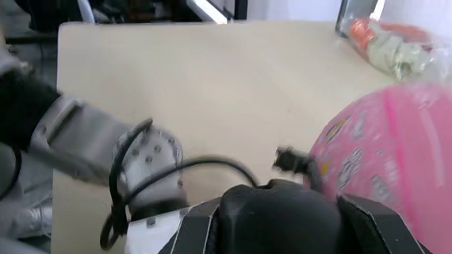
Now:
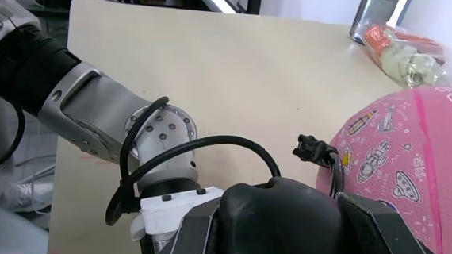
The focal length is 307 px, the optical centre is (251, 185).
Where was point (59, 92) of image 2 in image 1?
[43, 127]
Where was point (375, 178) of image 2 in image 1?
[352, 185]
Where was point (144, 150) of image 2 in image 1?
[132, 174]
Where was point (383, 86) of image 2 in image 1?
[371, 79]
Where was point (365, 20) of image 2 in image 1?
[349, 14]
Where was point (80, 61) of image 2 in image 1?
[61, 94]
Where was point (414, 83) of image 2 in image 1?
[402, 73]
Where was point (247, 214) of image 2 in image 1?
on the gripper
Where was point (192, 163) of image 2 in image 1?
[179, 182]
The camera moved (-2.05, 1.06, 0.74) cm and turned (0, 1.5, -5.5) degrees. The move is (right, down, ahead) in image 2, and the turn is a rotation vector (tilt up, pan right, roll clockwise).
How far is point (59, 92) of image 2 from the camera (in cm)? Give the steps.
Match in image 1: (43, 127)
Lens distortion: small
With the camera's turn undone = (43, 127) rotated by (0, -1.5, 5.5) degrees = (38, 106)
Parallax in x = 38 − 59 = -21 px
Pixels from centre = 38 − 251 = -213 px
Depth = (focal length × move right − pixels from centre × move ahead) ÷ parallax = (307 × (-2.05) − (-213) × 0.74) ÷ (-21) = (-629.35 − (-157.62)) ÷ (-21) = -471.73 ÷ (-21) = 22.5 cm
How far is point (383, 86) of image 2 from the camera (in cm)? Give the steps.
Match in image 1: (371, 79)
Lens distortion: small
With the camera's turn undone = (371, 79) rotated by (0, -1.5, 5.5) degrees = (371, 92)
Parallax in x = 371 − 383 = -12 px
Pixels from centre = 371 − 251 = 120 px
Depth = (focal length × move right − pixels from centre × move ahead) ÷ parallax = (307 × (-2.05) − 120 × 0.74) ÷ (-12) = (-629.35 − 88.8) ÷ (-12) = -718.15 ÷ (-12) = 59.8 cm
